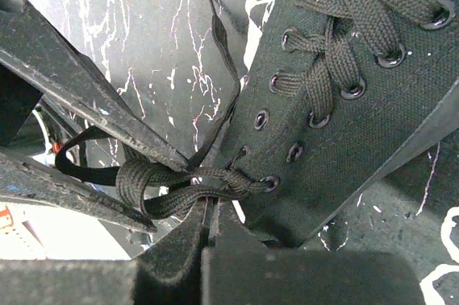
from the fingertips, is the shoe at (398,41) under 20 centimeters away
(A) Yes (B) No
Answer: (A) Yes
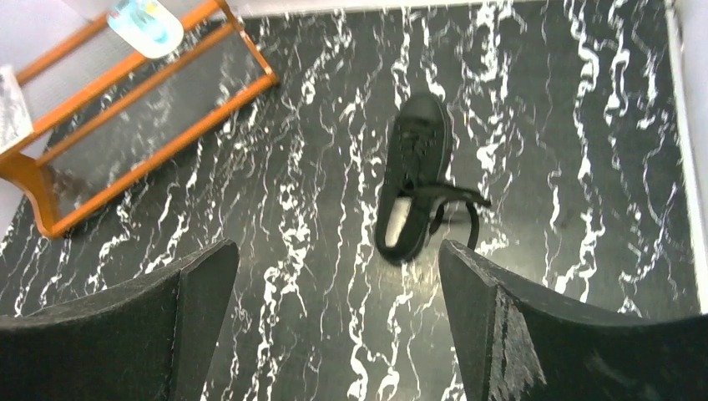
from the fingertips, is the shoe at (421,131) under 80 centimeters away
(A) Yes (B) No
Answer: (A) Yes
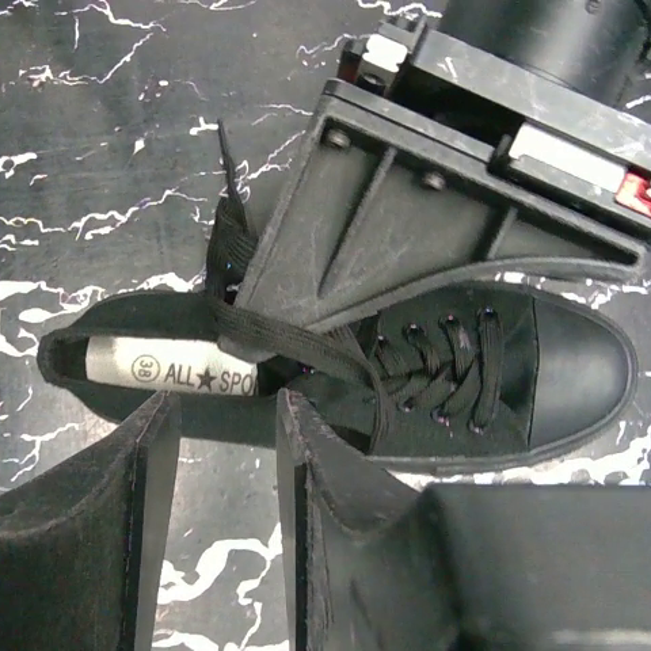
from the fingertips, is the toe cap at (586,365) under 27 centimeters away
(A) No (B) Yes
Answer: (B) Yes
